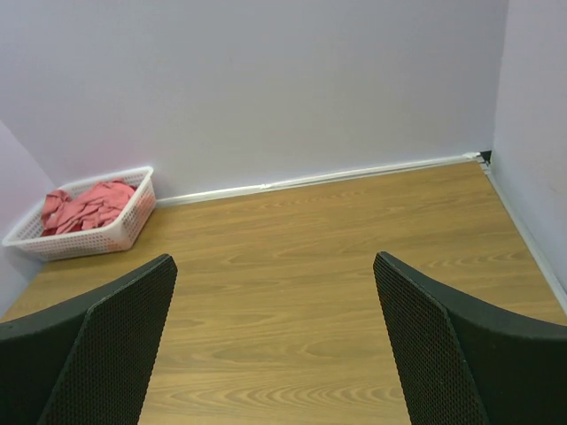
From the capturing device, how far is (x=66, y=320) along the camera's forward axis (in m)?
0.080

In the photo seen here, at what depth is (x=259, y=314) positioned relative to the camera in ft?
1.994

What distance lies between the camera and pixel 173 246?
0.809 m

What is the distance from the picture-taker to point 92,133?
904mm

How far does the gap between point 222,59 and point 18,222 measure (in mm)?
696

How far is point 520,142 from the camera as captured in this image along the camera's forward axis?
2.166 feet

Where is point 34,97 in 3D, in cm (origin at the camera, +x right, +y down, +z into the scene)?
(-61.8, -28.8, 85.1)

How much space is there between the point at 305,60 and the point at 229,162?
325mm

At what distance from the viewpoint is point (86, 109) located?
860mm

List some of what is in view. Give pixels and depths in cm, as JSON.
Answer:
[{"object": "basket", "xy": [89, 239], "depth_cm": 82.0}]

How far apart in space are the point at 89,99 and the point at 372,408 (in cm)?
88.2

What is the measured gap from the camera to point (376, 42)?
27.40 inches

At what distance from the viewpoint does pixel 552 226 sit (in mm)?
575

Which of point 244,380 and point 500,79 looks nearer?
point 244,380

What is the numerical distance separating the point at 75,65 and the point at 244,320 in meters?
0.685

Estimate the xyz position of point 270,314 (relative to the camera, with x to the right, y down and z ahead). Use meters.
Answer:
(-0.025, 0.171, 0.602)

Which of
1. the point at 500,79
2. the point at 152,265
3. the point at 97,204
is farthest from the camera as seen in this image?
the point at 97,204

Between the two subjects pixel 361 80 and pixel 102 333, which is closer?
pixel 102 333
